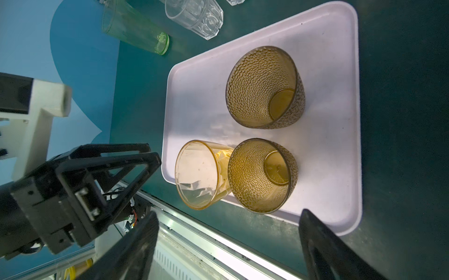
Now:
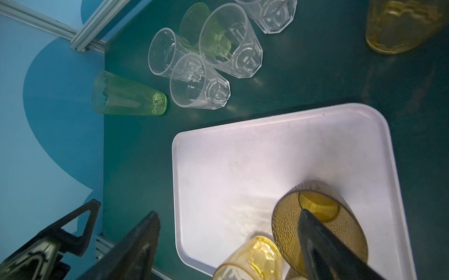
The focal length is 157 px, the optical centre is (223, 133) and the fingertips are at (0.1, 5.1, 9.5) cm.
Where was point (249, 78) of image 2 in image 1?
[241, 4]
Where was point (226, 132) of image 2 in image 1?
[214, 58]
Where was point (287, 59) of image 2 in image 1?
out of view
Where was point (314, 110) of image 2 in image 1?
[292, 17]
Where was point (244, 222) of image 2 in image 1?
[220, 138]
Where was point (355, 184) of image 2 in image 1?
[321, 85]
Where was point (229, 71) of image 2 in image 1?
out of view
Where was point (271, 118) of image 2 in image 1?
[254, 34]
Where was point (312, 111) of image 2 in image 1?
[291, 18]
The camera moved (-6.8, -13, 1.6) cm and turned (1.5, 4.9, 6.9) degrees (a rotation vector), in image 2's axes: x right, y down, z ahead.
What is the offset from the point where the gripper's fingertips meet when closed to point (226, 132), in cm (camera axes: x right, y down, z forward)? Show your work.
Match in image 1: (214, 58)
Lens distortion: small, but non-square pixels can throw off triangulation
Depth ~ 31.4 cm
Right of the camera ~ 0.4 cm
Down from the camera ~ -0.2 cm
From the fingertips = (right, down, depth) - fingertips = (0.4, -0.2, 31.4) - (0.1, 5.1, 9.5) = (0.3, -5.3, 21.9) cm
Between the fingers? no
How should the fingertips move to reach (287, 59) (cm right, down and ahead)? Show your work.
Match in image 1: out of view, so can't triangulate
Depth ~ 25.9 cm
Right of the camera ~ 10.5 cm
Down from the camera ~ -11.4 cm
From the fingertips = (right, down, depth) - fingertips = (10.5, -11.4, 25.9) - (0.1, 5.1, 9.5) = (10.4, -16.5, 16.4) cm
Between the fingers? no
